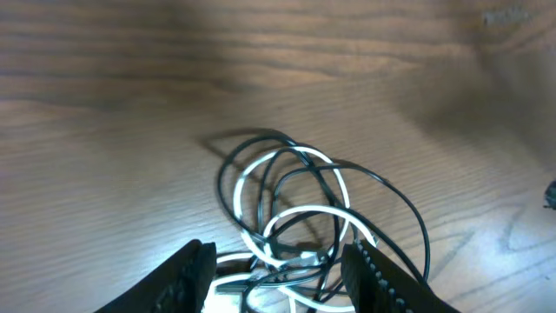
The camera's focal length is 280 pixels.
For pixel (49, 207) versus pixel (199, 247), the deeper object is pixel (49, 207).
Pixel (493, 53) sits thirty-two centimetres from the camera.
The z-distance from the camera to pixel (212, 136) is twenty-one centimetres.
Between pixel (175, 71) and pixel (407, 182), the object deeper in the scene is pixel (407, 182).
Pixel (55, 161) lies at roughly seventeen centimetres from the camera.
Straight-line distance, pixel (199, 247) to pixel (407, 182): twenty-three centimetres.
